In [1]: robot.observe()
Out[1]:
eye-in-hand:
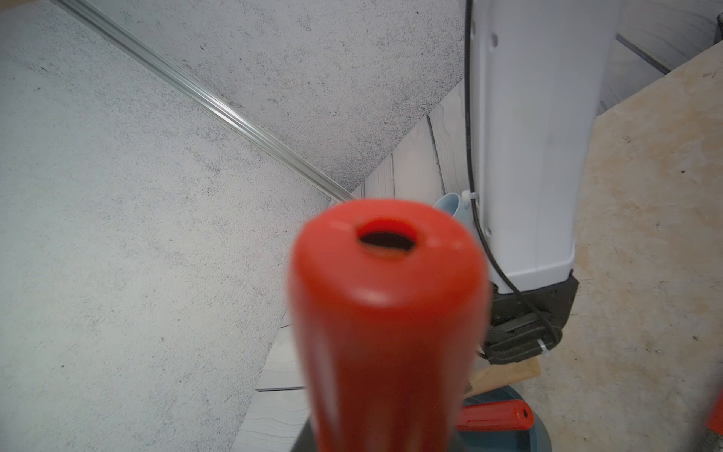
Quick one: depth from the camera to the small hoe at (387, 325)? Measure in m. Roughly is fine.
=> 0.06 meters
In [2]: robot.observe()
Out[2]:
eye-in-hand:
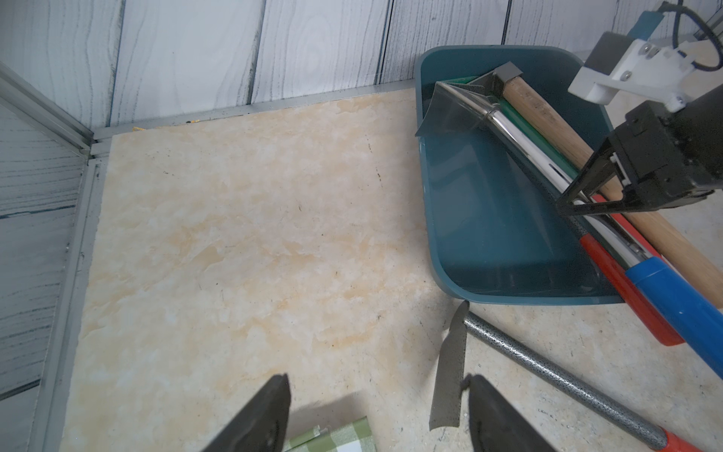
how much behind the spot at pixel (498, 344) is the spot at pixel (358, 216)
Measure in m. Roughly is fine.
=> 0.07 meters
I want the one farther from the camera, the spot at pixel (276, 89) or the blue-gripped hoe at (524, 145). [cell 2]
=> the spot at pixel (276, 89)
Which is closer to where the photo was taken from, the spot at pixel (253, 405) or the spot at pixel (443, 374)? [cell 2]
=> the spot at pixel (253, 405)
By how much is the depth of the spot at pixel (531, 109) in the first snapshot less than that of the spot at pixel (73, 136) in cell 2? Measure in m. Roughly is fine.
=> 0.27 meters
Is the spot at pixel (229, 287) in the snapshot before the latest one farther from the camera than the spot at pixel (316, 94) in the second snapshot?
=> yep
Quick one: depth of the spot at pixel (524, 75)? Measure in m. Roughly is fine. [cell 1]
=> 0.12 meters
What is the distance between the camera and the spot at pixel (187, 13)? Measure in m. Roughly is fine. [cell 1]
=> 0.50 meters
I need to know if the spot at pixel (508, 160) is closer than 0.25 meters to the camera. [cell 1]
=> yep
